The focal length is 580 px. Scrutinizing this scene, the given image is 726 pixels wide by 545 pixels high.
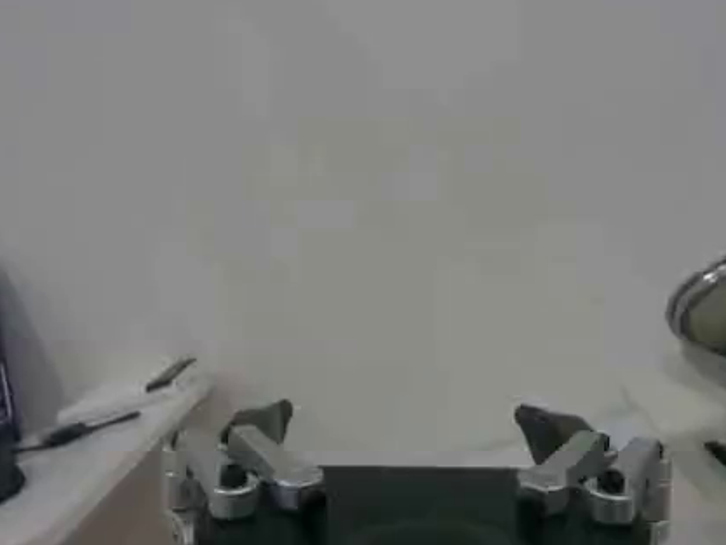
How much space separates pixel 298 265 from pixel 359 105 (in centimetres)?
21.8

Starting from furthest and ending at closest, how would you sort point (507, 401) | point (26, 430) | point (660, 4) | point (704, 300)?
point (26, 430), point (507, 401), point (660, 4), point (704, 300)

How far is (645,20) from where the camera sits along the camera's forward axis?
0.636m

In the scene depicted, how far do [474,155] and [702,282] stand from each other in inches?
13.11

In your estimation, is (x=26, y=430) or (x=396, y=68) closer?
(x=396, y=68)

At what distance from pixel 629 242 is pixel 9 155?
82.2 cm

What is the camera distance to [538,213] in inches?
27.32

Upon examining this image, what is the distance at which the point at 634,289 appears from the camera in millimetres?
691

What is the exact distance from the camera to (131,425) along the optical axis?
2.160 ft

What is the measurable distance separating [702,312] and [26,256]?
82.6 centimetres

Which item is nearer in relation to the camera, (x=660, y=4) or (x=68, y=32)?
(x=660, y=4)

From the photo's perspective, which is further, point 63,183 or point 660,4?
point 63,183

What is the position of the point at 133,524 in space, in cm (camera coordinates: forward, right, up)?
(84.2, -33.4, -36.7)

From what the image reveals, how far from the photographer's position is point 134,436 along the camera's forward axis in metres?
0.620

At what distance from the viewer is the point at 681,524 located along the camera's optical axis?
1.612ft

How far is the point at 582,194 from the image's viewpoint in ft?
2.235

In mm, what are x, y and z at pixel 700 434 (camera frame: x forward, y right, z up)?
(296, 178, -85)

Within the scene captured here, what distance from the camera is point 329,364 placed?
0.772 m

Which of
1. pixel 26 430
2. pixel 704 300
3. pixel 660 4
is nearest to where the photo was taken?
pixel 704 300

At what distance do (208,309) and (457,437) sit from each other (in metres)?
0.377

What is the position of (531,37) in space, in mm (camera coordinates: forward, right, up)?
(660, 197, 274)

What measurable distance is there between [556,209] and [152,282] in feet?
1.771

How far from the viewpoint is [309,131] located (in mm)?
723
